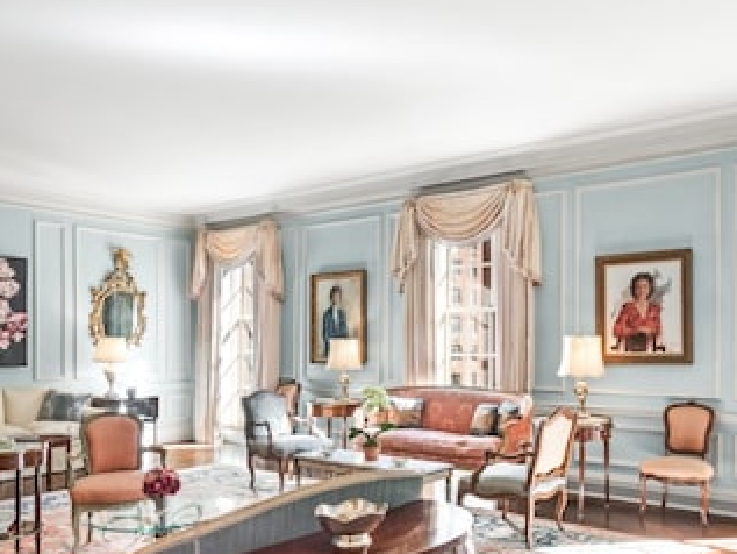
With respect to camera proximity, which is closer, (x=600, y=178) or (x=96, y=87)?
(x=96, y=87)

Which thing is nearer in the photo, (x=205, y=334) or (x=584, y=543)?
(x=584, y=543)

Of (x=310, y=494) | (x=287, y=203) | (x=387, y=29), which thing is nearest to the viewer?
(x=310, y=494)

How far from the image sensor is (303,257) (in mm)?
8160

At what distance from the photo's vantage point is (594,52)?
4.07 meters

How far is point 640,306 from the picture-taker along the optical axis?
5.48m

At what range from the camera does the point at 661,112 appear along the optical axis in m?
5.05

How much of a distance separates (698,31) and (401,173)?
3.59 metres

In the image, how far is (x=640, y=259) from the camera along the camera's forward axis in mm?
5491

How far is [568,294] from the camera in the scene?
19.4 feet

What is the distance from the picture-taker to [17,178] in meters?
7.43

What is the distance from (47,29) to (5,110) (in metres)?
1.65

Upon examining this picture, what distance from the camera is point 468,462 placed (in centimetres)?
539

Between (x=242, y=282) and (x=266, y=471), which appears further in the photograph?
(x=242, y=282)

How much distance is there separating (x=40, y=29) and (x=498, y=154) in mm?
3611

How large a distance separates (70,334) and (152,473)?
525cm

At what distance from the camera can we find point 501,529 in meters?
4.69

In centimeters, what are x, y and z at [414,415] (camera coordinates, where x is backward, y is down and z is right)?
(-639, 125, 43)

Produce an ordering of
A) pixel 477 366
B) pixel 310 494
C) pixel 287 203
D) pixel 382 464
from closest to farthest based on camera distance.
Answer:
pixel 310 494 → pixel 382 464 → pixel 477 366 → pixel 287 203

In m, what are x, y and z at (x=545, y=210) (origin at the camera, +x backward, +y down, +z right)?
(-6.14, -0.56, 1.53)

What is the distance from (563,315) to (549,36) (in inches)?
106

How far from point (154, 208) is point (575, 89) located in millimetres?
5707

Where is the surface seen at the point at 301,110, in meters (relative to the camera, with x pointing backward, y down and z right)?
(-5.26, -1.14, -0.44)
